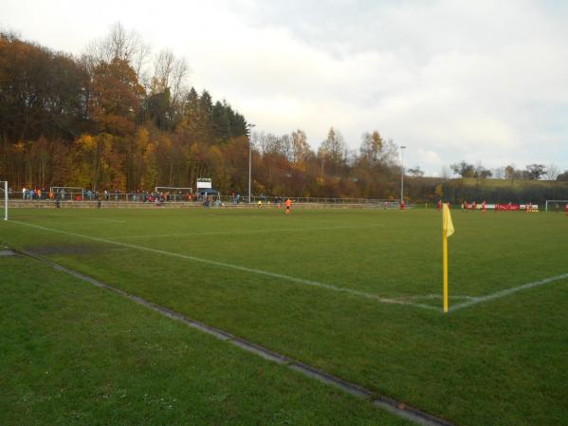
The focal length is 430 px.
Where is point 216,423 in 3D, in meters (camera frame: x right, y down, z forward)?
(-0.51, 1.59, 3.23)

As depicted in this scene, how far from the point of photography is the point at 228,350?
4704mm

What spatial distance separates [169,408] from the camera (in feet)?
11.3

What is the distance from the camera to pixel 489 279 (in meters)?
9.01

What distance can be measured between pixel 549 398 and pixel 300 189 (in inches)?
2955

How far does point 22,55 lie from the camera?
171 ft

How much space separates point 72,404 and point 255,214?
3308cm

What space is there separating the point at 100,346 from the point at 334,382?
2.65 m

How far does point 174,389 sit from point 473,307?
4890mm

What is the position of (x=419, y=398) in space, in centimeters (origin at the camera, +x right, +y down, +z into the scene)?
(114, 156, 361)

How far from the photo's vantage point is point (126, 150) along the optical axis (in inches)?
2276

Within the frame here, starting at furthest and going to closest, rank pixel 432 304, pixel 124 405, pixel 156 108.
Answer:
pixel 156 108, pixel 432 304, pixel 124 405

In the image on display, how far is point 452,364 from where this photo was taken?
4.36m

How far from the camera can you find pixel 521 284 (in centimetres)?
853

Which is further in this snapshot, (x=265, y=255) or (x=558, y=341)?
(x=265, y=255)

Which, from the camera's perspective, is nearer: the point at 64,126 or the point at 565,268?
the point at 565,268

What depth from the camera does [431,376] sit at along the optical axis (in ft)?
13.3

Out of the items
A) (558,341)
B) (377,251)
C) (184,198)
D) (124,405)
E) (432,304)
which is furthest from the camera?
(184,198)

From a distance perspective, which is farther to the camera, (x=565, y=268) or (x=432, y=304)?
(x=565, y=268)

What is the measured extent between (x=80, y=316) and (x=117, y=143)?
2222 inches

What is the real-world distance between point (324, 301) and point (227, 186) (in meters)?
62.6

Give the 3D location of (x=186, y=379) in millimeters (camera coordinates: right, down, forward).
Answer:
(-905, 1538, 3964)

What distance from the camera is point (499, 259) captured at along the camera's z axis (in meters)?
12.0
